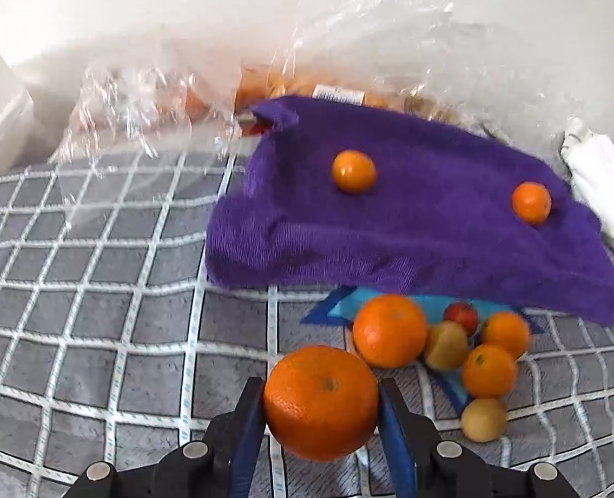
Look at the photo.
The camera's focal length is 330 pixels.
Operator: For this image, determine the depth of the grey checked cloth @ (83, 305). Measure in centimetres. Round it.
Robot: Depth: 17 centimetres.
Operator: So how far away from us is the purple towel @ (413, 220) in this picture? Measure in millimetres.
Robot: 249 millimetres from the camera.
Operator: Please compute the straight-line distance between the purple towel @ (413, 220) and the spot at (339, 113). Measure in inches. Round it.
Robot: About 6 inches apart.
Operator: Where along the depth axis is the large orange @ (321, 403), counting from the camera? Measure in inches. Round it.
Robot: The camera is 4 inches from the large orange @ (321, 403).
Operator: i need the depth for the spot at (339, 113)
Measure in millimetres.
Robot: 318 millimetres from the camera.
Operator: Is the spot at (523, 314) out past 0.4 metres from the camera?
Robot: no
